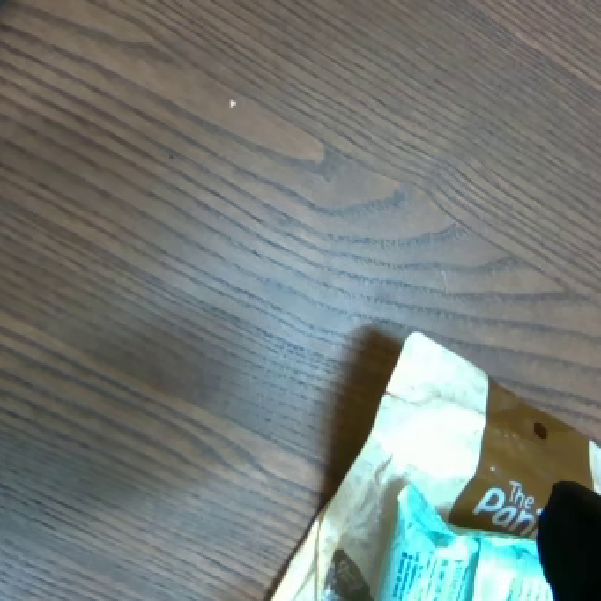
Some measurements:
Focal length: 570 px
* **shift to point the gripper at the small teal tissue packet near <460, 577>:** Right 2.8 inches, down 3.9 inches
* **gripper lateral delta to the snack pouch near <464, 445>:** Right 3.1 inches
* **the snack pouch near <464, 445> along-axis offset from the fingertips:** 4.0 inches
* **the small teal tissue packet near <460, 577> z-depth:** 7.8 inches
